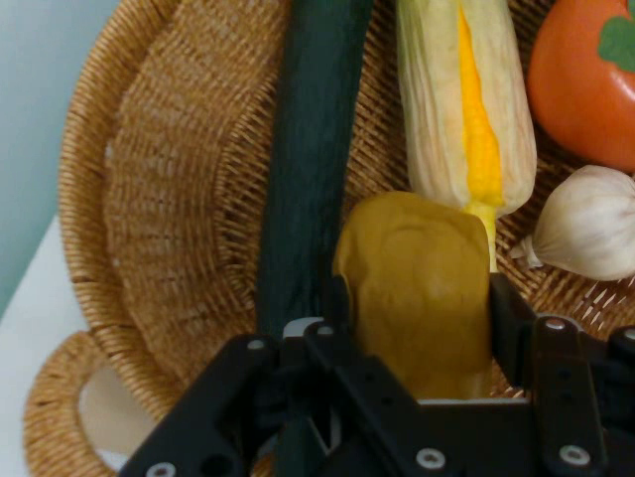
Find the garlic bulb and give the pixel. If it isn't there, say "absent". -> (589, 224)
Along the viewing direction, how far away is the corn cob? Reply in plain English. If it isn't there, say "absent". -> It's 0.254m away.
what is distance of the dark green cucumber at (313, 150) to the camera
Reply in plain English. If it isn't there, say "absent". -> 0.263m.
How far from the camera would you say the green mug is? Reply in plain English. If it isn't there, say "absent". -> absent
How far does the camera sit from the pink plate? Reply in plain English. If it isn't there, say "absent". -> absent
please estimate depth for the spot at pixel (173, 258)
Reply in plain English. -> Around 0.295m.
